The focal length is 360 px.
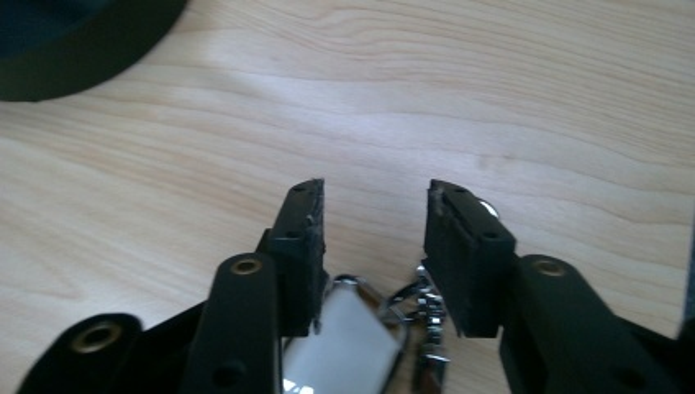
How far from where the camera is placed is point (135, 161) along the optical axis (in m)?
0.153

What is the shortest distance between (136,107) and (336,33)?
3.80 inches

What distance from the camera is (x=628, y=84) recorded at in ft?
0.519

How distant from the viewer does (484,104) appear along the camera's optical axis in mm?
156

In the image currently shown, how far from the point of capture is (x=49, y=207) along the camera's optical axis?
0.491 ft

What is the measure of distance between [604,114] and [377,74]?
101 mm

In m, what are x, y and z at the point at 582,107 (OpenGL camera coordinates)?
(0.104, 0.039, -0.156)

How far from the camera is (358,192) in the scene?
149 mm

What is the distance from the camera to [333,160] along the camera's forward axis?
0.498 feet

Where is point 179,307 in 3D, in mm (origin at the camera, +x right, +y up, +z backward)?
(-66, -44, -139)

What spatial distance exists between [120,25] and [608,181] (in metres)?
0.212

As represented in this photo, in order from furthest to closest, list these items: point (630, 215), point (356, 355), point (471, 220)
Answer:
point (630, 215)
point (356, 355)
point (471, 220)

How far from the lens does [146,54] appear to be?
164mm

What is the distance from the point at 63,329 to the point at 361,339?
0.385 feet

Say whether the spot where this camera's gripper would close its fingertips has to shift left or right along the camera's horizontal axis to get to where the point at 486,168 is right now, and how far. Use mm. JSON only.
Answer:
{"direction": "right", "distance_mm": 50}

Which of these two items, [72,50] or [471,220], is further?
[72,50]

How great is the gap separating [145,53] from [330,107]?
0.296 feet

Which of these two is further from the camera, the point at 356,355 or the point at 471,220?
the point at 356,355

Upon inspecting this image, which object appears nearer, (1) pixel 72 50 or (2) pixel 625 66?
(1) pixel 72 50

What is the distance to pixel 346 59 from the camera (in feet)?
0.532

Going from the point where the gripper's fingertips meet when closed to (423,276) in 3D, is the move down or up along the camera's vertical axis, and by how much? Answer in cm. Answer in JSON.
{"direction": "down", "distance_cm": 2.4}

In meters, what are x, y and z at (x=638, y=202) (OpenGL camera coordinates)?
(0.121, -0.003, -0.146)

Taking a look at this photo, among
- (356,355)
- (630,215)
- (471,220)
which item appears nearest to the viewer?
(471,220)

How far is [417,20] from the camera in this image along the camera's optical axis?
166 mm

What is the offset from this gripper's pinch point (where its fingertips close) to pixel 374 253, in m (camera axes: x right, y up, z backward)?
(0.002, -0.016, -0.031)

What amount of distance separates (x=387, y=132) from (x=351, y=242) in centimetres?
5.0

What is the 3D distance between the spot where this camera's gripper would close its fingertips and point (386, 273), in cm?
3.8
